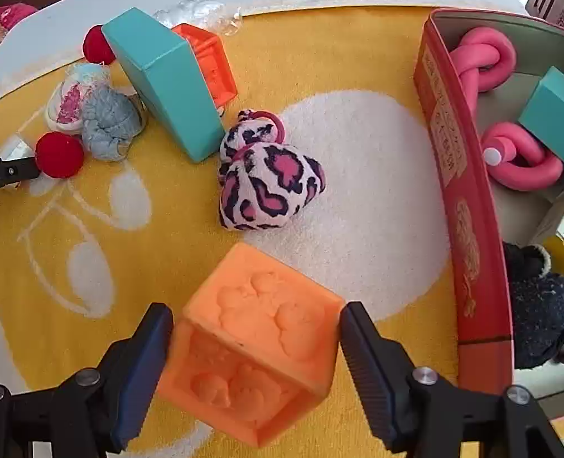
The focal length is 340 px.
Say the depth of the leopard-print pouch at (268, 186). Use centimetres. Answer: 17.0 cm
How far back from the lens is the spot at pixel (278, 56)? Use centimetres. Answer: 24.9 cm
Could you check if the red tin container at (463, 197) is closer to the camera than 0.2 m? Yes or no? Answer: yes
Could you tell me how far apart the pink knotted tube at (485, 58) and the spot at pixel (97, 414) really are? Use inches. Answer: 10.7 in
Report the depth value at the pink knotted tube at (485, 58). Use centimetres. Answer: 18.5 cm
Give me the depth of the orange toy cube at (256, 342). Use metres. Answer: 0.106 m
